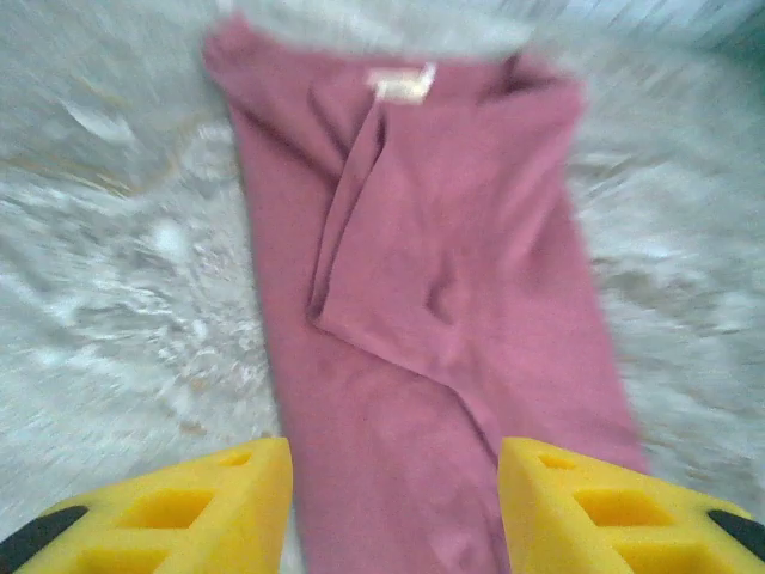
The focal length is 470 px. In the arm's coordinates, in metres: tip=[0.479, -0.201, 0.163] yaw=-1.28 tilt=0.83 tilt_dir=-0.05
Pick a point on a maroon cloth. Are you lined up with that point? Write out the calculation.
Maroon cloth: pixel (454, 239)
Where the gripper would land if it went straight down: (293, 452)
Gap right in the picture ≈ 0.088 m
Gap up in the picture ≈ 0.121 m
Picture right, in the arm's axes = (cos(yaw), sin(yaw)) = (cos(-1.28), sin(-1.28)) = (0.287, -0.958)
Picture up, in the arm's axes = (-sin(yaw), cos(yaw)) = (0.958, 0.287)
Move = gap right × picture right + gap up × picture up = 0.088 × (0.287, -0.958) + 0.121 × (0.958, 0.287) = (0.141, -0.050) m
Goal = tip + move = (0.479, -0.201) + (0.141, -0.050) = (0.620, -0.251) m
Distance to move = √(0.141² + (-0.050)²) = 0.150 m
Lined up (within 0.02 m)? 0.150 ≥ 0.02, so no
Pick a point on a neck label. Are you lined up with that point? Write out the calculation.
Neck label: pixel (401, 84)
Where the gripper would land if it went straight down: (293, 452)
Gap right in the picture ≈ 0.053 m
Gap up in the picture ≈ 0.224 m
Picture right, in the arm's axes = (cos(yaw), sin(yaw)) = (cos(-1.28), sin(-1.28)) = (0.287, -0.958)
Picture up, in the arm's axes = (-sin(yaw), cos(yaw)) = (0.958, 0.287)
Move = gap right × picture right + gap up × picture up = 0.053 × (0.287, -0.958) + 0.224 × (0.958, 0.287) = (0.230, 0.014) m
Goal = tip + move = (0.479, -0.201) + (0.230, 0.014) = (0.709, -0.187) m
Distance to move = √(0.230² + 0.014²) = 0.230 m
Lined up (within 0.02 m)? 0.230 ≥ 0.02, so no
